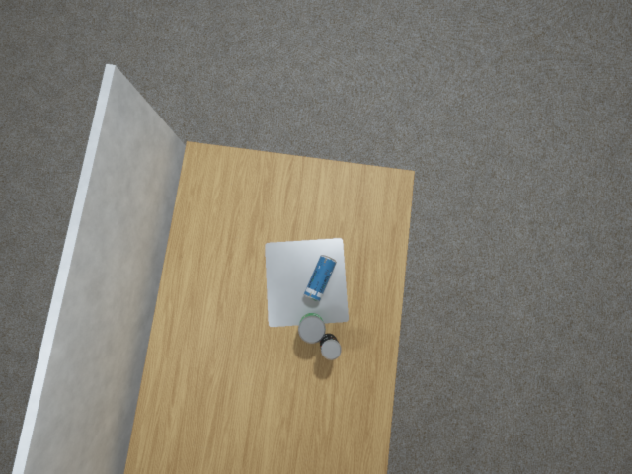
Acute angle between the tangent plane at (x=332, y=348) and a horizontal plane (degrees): 1
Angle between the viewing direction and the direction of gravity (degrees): 8
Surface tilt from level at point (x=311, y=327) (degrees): 0
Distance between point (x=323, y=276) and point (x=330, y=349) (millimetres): 207
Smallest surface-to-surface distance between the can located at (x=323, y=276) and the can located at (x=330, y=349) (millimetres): 96
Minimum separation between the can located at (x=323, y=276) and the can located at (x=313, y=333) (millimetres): 35
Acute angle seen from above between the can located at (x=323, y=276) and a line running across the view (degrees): 67
